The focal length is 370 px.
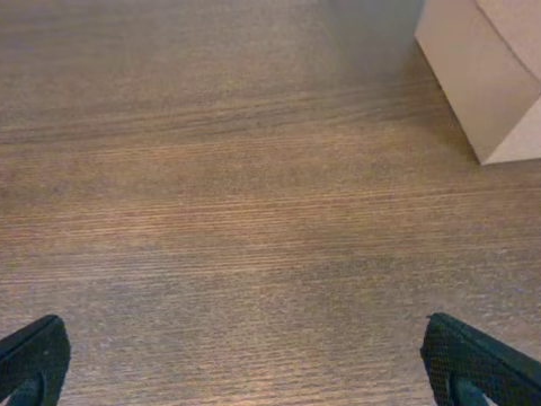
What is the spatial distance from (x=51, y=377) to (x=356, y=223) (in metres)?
0.171

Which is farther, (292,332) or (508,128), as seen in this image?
(508,128)

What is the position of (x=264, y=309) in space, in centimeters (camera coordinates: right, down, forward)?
(-0.4, 5.6, 19.3)

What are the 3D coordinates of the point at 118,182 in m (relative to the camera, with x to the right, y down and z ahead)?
(-0.100, -0.014, 0.235)

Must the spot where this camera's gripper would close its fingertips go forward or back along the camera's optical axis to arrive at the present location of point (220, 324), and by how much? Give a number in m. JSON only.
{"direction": "forward", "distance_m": 0.094}

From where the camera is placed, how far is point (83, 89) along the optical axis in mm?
280

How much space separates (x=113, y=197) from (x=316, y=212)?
128mm

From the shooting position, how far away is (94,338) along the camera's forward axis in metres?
0.186

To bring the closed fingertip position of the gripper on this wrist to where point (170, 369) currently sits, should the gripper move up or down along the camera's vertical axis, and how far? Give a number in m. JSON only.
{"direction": "down", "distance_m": 0.048}

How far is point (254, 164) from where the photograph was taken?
241 mm

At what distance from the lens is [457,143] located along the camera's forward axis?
247mm

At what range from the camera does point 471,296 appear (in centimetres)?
19.6

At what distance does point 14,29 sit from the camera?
32.1 cm

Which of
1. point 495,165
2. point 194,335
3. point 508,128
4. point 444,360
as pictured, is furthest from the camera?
point 495,165

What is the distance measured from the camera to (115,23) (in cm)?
32.2

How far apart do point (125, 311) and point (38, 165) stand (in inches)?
5.02

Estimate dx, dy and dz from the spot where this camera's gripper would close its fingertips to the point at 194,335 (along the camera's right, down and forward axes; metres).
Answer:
(-0.033, 0.034, 0.092)

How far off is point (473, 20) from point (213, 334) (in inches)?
9.27

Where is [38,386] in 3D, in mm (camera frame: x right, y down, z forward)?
(-53, 42, 80)

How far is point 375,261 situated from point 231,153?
114mm

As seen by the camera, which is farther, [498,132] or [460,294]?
[498,132]

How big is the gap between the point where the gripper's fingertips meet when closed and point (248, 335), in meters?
0.098

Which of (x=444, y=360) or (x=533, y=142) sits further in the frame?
(x=533, y=142)

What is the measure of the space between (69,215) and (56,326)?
0.155 meters

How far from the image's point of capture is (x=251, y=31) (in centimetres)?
31.2

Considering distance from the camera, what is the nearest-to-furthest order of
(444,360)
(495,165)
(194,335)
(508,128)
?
(444,360), (194,335), (508,128), (495,165)

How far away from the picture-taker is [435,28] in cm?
26.8
